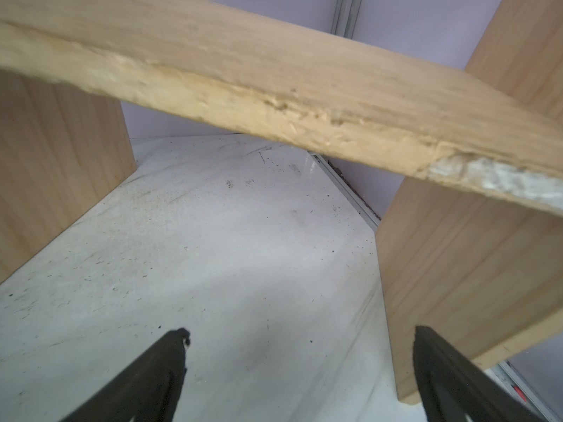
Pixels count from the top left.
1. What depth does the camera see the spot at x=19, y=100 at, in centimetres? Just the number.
20.9
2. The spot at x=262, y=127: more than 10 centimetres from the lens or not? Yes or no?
No.
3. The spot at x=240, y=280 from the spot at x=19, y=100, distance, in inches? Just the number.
9.6
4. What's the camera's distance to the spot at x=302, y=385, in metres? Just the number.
0.210
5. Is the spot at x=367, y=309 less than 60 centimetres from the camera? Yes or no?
Yes.
